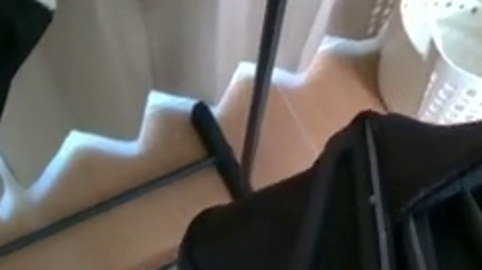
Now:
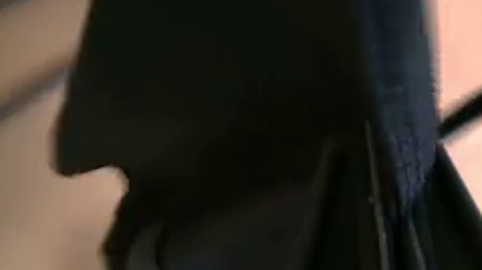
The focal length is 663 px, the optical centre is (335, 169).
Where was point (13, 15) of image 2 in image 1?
[131, 210]
